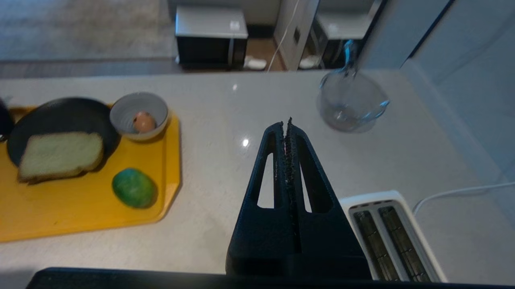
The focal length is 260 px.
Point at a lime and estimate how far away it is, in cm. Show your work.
Location: (134, 188)
Edge pixels: (115, 175), (153, 201)
Size in the image = sqrt((153 - 115)^2 + (201 - 175)^2) = 46 px
Real size: about 8.2 cm
Depth = focal length * real size / size in the image = 260 * 8.2 / 46 = 46.3 cm
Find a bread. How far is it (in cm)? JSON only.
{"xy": [65, 153], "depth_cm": 49.9}
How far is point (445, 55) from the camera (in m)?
0.747
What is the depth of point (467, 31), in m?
0.681
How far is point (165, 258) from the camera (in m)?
0.447
